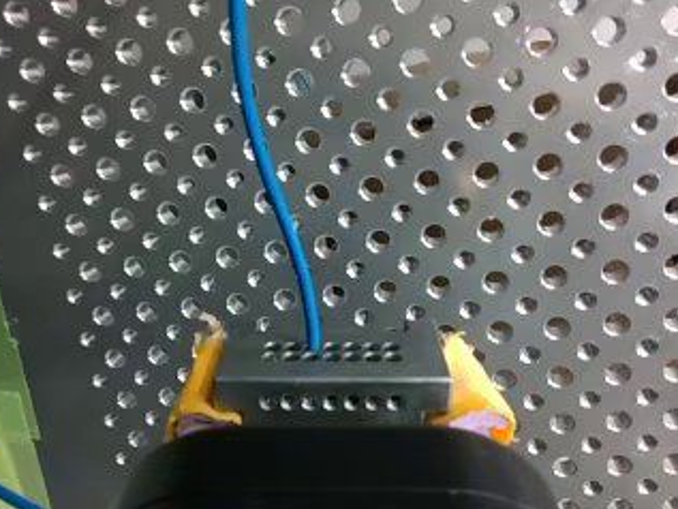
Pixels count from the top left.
- Check: the grey connector block seen at <332, 368> nearer than 7 cm to camera? Return a boolean.
- False
- Check: the spot at pixel <133, 435> nearer than 10 cm to camera? Return a boolean.
- False
- Check: the spot at pixel <578, 473> nearer than 54 cm to camera? Return a boolean.
- True
- Check: the spot at pixel <555, 347> nearer than 10 cm to camera? Return a boolean.
- False
- Check: the spot at pixel <593, 371> nearer than 10 cm to camera? Return a boolean.
- False
- Check: the spot at pixel <120, 176> nearer than 20 cm to camera? Return a boolean.
- False
